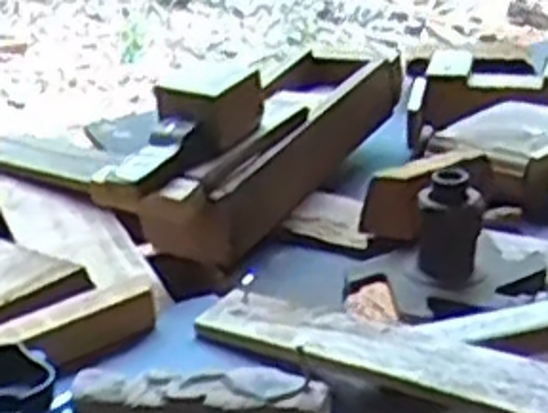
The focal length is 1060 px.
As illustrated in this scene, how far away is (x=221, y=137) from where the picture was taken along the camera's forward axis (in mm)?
663

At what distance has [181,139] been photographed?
2.067ft

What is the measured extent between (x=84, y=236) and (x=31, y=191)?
79mm

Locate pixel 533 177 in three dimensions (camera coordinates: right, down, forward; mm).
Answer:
(167, -18, 678)

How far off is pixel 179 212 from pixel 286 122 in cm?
12.8

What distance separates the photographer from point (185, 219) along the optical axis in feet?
2.028

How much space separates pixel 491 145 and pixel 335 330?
0.825 ft

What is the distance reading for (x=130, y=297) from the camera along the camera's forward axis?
22.11 inches

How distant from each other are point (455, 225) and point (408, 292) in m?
0.045

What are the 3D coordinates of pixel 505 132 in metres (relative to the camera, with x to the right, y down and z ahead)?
(0.160, -0.051, 0.732)

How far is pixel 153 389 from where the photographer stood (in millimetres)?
473

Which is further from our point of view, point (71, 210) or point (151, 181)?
point (71, 210)

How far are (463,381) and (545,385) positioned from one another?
37 millimetres

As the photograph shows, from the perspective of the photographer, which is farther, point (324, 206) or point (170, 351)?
point (324, 206)

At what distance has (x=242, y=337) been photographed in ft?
1.773

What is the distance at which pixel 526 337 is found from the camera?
1.673 feet

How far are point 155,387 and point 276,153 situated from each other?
24.1 cm

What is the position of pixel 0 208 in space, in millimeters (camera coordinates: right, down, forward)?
(-194, 2, 770)

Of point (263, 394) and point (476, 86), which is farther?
point (476, 86)

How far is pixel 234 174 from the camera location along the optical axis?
0.654 meters

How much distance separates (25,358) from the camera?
0.505m

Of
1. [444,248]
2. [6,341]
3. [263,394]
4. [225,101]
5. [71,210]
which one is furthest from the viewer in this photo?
[71,210]

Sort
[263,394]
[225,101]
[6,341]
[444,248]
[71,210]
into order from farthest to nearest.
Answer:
[71,210], [225,101], [444,248], [6,341], [263,394]
